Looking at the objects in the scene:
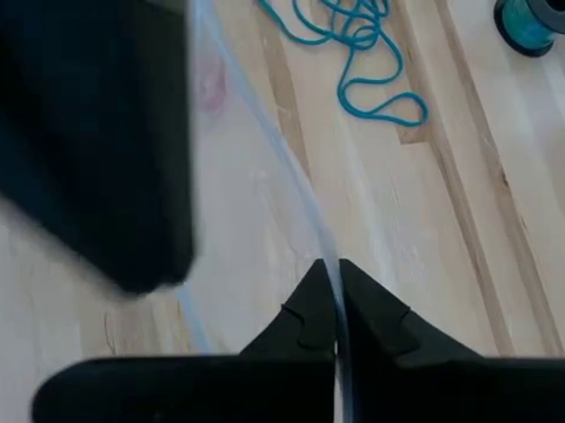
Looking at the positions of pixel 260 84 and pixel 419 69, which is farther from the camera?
pixel 419 69

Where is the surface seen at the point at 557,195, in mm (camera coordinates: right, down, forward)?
(229, -13, 303)

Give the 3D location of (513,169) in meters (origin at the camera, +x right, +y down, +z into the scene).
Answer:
(0.188, -0.034, 0.298)

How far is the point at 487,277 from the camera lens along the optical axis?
0.27 meters

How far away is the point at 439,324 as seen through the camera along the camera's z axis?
25.2cm

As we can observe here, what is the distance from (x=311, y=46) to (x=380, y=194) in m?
0.12

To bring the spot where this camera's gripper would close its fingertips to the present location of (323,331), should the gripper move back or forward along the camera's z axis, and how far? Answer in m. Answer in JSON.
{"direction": "back", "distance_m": 0.044}

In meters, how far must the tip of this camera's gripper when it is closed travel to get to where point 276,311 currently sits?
0.13

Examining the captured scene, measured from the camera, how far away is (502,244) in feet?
0.91

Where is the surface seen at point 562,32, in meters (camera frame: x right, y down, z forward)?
(0.234, -0.150, 0.303)

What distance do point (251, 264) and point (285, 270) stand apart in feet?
0.07

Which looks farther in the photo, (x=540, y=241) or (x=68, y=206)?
(x=540, y=241)

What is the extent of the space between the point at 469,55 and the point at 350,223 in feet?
0.63

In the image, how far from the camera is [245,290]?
0.23 meters

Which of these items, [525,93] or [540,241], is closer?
[540,241]

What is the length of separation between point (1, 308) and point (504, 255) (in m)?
0.32

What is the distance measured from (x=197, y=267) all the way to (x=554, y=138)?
0.32m

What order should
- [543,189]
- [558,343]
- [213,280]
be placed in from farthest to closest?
[543,189]
[558,343]
[213,280]

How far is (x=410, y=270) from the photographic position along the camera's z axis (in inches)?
10.07

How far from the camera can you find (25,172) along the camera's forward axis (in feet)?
0.15

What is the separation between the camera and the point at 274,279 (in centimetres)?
23.3

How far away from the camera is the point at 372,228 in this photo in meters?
0.26

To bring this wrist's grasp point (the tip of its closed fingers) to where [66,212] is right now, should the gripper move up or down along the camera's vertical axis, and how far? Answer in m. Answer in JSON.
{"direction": "up", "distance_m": 0.018}

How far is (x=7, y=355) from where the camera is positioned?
0.639ft

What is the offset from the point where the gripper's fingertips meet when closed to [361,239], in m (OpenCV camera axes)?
(0.036, 0.000, 0.144)

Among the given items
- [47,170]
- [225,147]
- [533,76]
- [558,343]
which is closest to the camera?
[47,170]

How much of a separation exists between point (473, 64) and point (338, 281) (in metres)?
0.31
